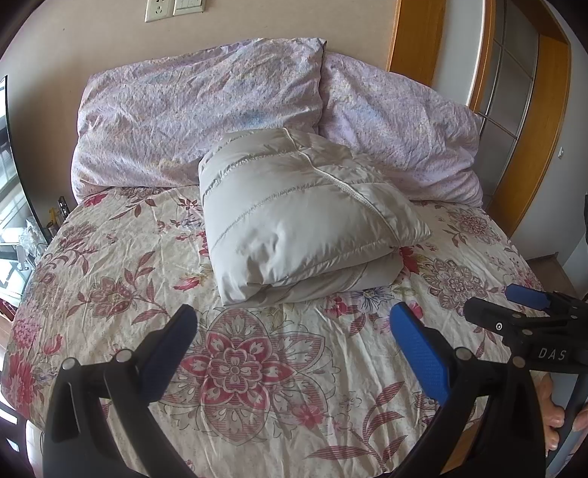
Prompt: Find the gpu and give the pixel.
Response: No gpu in this image.

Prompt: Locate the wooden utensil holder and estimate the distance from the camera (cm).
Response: Not in frame.

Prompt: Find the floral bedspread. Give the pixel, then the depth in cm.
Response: [239, 373], 20.7 centimetres

